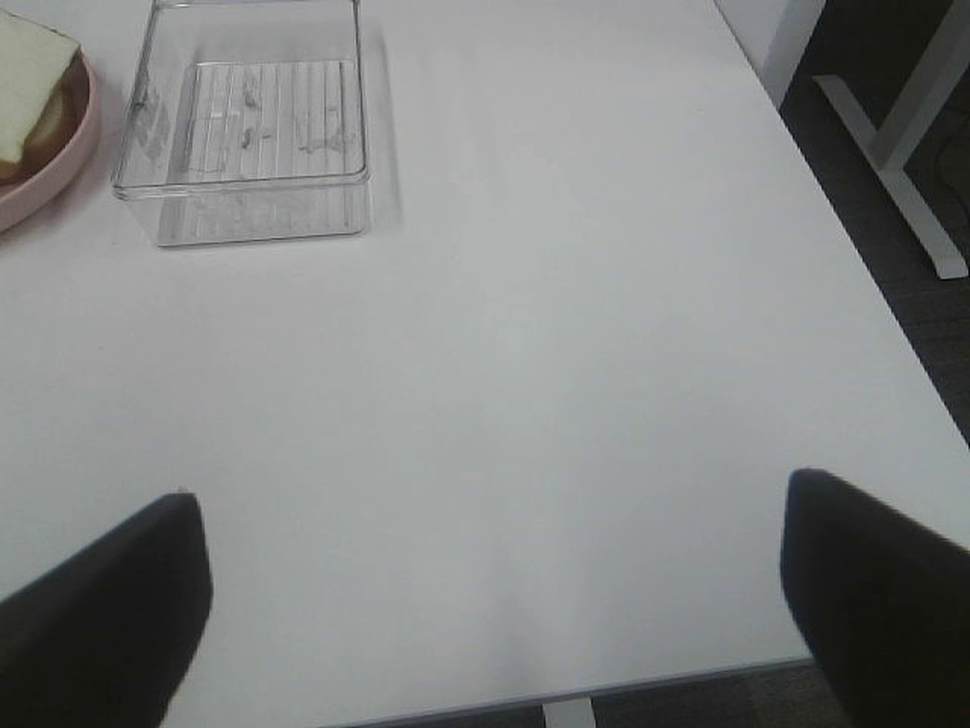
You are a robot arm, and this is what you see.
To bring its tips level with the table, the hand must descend 8.5 in.
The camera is 13.1 in above the table.
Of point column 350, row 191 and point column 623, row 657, point column 623, row 657 is lower.
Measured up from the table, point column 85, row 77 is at 0.9 in.
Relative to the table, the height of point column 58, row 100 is 0.8 in.
